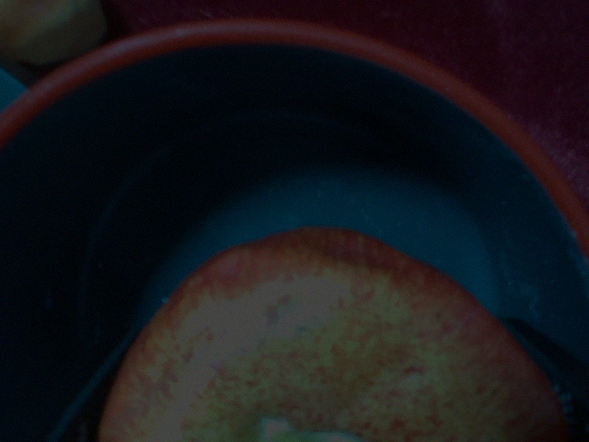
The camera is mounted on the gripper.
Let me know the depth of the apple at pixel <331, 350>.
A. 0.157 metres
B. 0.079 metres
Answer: B. 0.079 metres
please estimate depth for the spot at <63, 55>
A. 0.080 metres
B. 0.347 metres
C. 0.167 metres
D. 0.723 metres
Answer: C. 0.167 metres
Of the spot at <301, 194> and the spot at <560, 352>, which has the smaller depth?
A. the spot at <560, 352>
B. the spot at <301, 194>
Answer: A. the spot at <560, 352>
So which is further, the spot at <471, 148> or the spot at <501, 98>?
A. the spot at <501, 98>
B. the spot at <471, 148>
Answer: A. the spot at <501, 98>
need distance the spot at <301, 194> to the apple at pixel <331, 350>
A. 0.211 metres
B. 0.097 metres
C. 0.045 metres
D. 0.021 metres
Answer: B. 0.097 metres
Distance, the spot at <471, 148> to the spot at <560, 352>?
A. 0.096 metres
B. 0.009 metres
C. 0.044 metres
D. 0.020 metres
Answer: C. 0.044 metres
